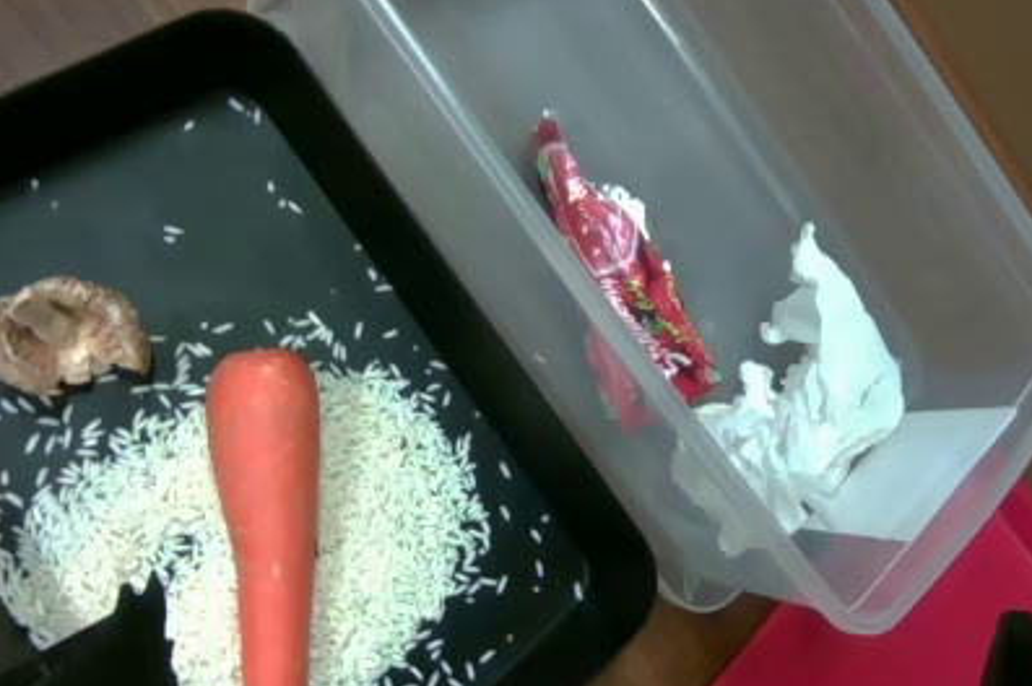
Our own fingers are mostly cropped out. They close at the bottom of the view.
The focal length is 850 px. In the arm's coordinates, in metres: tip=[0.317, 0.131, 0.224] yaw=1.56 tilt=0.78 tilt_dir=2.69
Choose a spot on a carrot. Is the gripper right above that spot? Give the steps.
Carrot: at (263, 533)
Where the gripper would land: (323, 581)
Error right in the picture ≈ -0.023 m
Error up in the picture ≈ 0.016 m
Picture right, in the arm's axes = (cos(yaw), sin(yaw)) = (cos(1.56), sin(1.56)) = (0.011, 1.000)
Picture up, in the arm's axes = (-sin(yaw), cos(yaw)) = (-1.000, 0.011)
Move = error right · picture right + error up · picture up = -0.023 · (0.011, 1.000) + 0.016 · (-1.000, 0.011) = (-0.016, -0.023) m
Goal = tip + move = (0.317, 0.131) + (-0.016, -0.023) = (0.301, 0.108) m
Distance to move = √((-0.016)² + (-0.023)²) = 0.028 m
Lined up (within 0.02 m)? 0.028 ≥ 0.02, so no
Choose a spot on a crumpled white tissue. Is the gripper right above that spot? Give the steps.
Crumpled white tissue: at (814, 380)
Where the gripper would land: (323, 581)
Error right in the picture ≈ 0.179 m
Error up in the picture ≈ 0.081 m
Picture right, in the arm's axes = (cos(yaw), sin(yaw)) = (cos(1.56), sin(1.56)) = (0.011, 1.000)
Picture up, in the arm's axes = (-sin(yaw), cos(yaw)) = (-1.000, 0.011)
Move = error right · picture right + error up · picture up = 0.179 · (0.011, 1.000) + 0.081 · (-1.000, 0.011) = (-0.079, 0.180) m
Goal = tip + move = (0.317, 0.131) + (-0.079, 0.180) = (0.238, 0.311) m
Distance to move = √((-0.079)² + 0.180²) = 0.197 m
Lined up (within 0.02 m)? 0.197 ≥ 0.02, so no
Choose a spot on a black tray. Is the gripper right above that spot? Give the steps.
Black tray: at (526, 448)
Where the gripper would land: (323, 581)
Error right in the picture ≈ 0.072 m
Error up in the picture ≈ 0.052 m
Picture right, in the arm's axes = (cos(yaw), sin(yaw)) = (cos(1.56), sin(1.56)) = (0.011, 1.000)
Picture up, in the arm's axes = (-sin(yaw), cos(yaw)) = (-1.000, 0.011)
Move = error right · picture right + error up · picture up = 0.072 · (0.011, 1.000) + 0.052 · (-1.000, 0.011) = (-0.051, 0.073) m
Goal = tip + move = (0.317, 0.131) + (-0.051, 0.073) = (0.266, 0.204) m
Distance to move = √((-0.051)² + 0.073²) = 0.089 m
Lined up (within 0.02 m)? 0.089 ≥ 0.02, so no
